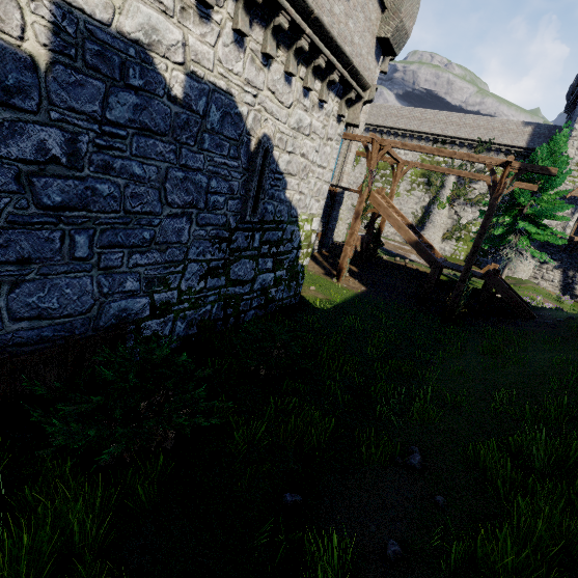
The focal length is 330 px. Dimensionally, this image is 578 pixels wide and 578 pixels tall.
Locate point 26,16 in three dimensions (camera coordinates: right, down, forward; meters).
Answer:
(-3.21, -3.34, 4.08)

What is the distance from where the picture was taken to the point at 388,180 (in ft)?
143

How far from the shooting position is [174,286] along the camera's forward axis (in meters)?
7.80

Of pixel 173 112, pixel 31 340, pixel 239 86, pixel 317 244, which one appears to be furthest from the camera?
pixel 317 244

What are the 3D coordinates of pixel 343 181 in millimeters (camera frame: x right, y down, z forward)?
(3766, -7391, 22457)

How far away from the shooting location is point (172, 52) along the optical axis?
5745 mm

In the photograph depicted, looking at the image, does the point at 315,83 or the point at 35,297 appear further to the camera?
the point at 315,83

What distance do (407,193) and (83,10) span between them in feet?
142

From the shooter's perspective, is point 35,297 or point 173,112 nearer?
point 35,297

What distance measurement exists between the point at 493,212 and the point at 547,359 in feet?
23.6

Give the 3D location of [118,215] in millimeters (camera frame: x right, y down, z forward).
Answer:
(-3053, -1330, 6017)

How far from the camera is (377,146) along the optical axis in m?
17.0

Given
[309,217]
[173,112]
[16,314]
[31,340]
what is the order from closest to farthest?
[16,314]
[31,340]
[173,112]
[309,217]

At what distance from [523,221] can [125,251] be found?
75.9ft

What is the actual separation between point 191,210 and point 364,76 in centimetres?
782

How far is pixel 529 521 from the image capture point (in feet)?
14.3

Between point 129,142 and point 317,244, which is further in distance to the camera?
point 317,244

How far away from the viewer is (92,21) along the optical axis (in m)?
4.65

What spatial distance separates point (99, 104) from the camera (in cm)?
509

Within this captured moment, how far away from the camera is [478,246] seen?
1540 centimetres

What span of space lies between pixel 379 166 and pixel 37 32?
1755 inches

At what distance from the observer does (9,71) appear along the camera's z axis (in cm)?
414

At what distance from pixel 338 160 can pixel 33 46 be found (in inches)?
773
